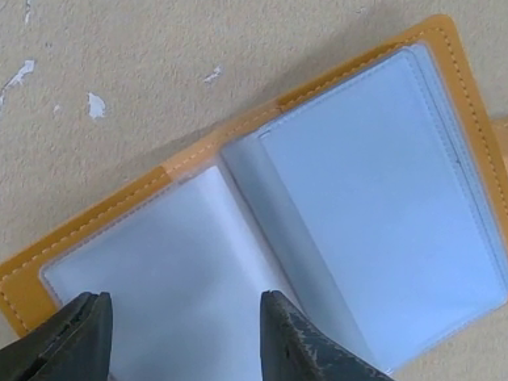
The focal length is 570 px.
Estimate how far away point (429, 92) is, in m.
0.176
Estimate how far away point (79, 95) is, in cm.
16.1
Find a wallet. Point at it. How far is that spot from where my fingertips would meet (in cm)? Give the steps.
Where the fingertips would meet: pixel (183, 304), depth ≈ 14.8 cm
Wallet: pixel (338, 204), depth ≈ 17.3 cm
Ahead = object depth − fingertip depth = 17.3 − 14.8 = 2.5 cm
Right of the fingertips ≈ 4.6 cm
Down from the fingertips ≈ -2.6 cm
Distance = √(ahead² + right² + down²) = √(2.5² + 4.6² + (-2.6)²) = 5.8 cm
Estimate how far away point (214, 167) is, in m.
0.167
